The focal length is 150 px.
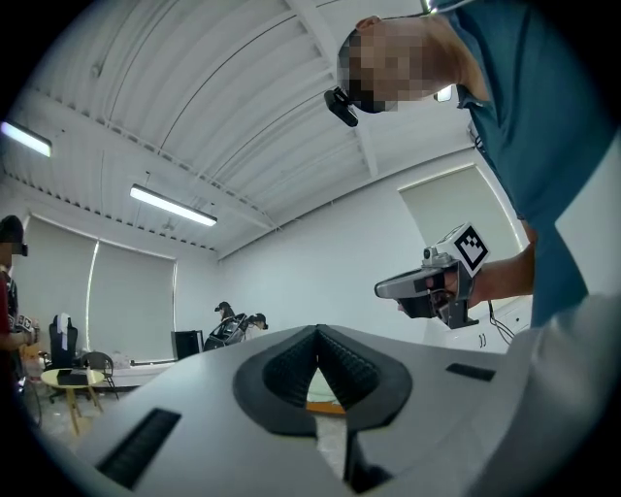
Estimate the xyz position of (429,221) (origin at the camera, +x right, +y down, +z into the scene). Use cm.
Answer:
(154.6, -40.4, 165.5)

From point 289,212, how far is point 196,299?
288.3cm

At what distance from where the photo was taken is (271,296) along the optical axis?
2.466 meters

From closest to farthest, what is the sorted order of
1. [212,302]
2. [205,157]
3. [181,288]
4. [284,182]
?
1. [205,157]
2. [284,182]
3. [181,288]
4. [212,302]

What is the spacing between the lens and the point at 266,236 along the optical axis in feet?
9.307

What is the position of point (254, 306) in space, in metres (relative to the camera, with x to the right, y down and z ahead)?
(-1.153, 1.054, 2.611)

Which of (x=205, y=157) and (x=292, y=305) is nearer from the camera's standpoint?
(x=205, y=157)

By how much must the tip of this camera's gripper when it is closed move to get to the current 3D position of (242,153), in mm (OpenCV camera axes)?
(-824, -1159, 1259)

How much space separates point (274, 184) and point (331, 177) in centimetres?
82.8

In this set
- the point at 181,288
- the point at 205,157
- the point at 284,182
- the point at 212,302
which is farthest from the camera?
the point at 212,302

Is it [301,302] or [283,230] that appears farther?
[283,230]

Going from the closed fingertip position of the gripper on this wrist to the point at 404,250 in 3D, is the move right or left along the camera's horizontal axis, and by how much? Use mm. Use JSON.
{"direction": "right", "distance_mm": 1103}

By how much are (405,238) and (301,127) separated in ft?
5.744

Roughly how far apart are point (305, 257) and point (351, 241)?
0.774 meters

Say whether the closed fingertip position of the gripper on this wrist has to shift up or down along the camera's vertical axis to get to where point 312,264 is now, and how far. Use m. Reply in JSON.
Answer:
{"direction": "down", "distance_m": 0.142}

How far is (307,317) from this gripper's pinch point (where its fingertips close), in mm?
2169

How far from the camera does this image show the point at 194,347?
6.382ft

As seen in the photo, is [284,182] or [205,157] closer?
[205,157]

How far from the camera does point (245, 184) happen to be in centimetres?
179.8

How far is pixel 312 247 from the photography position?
7.473 feet

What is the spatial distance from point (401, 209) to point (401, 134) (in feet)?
3.197

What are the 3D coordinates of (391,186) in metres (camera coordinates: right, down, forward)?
(1.114, -0.941, 1.873)

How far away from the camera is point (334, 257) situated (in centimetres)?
207.3

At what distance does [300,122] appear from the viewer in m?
1.189

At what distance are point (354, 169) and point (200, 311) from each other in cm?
414.6

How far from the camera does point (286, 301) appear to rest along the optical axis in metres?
2.294

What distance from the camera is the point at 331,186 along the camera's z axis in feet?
6.935
